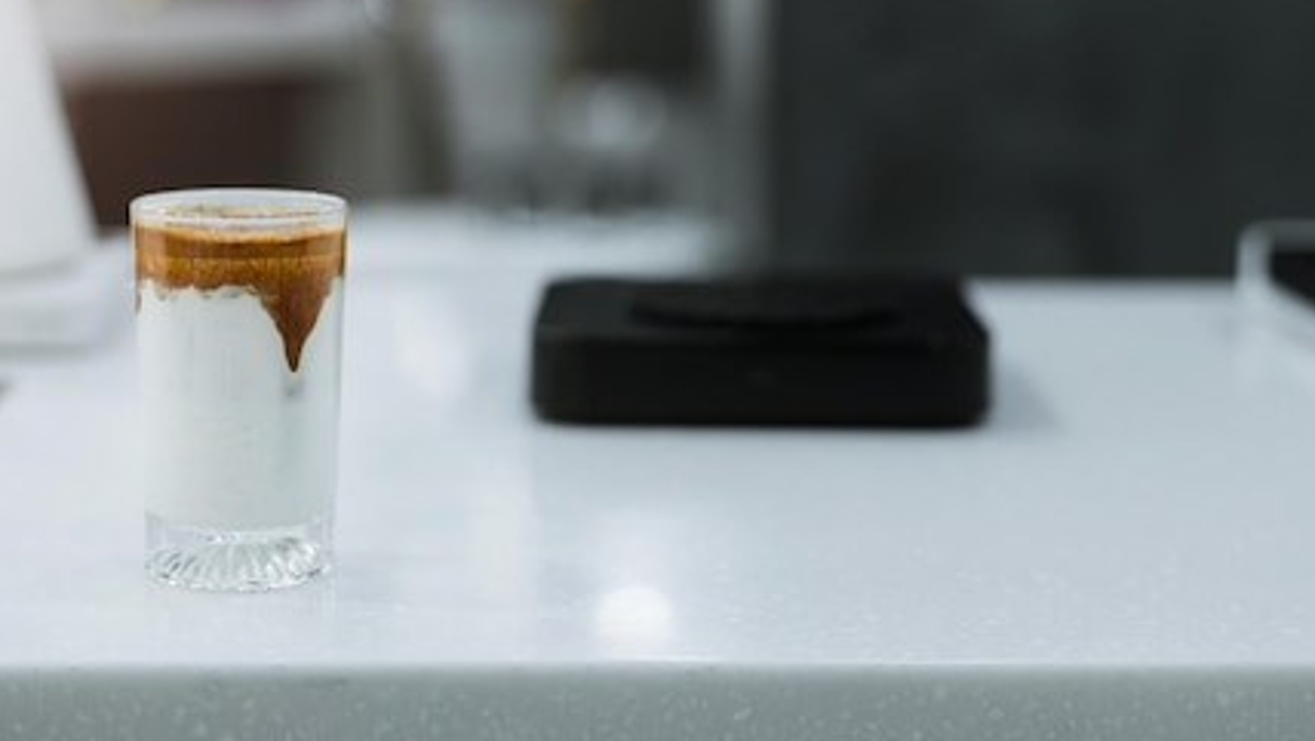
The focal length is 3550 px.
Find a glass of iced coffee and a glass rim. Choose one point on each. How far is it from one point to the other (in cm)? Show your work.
Glass of iced coffee: at (238, 382), depth ≈ 96.8 cm
Glass rim: at (238, 207), depth ≈ 99.9 cm
Offset across the image ≈ 4.8 cm
Depth offset = 99.9 − 96.8 = 3.1 cm
Total distance = √(offset across the image² + depth offset²) = √(4.8² + 3.1²) = 5.7 cm
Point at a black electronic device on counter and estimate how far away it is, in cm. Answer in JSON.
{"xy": [760, 352], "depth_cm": 116.6}
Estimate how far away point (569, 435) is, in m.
1.16
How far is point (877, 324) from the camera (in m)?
1.19
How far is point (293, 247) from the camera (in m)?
0.97
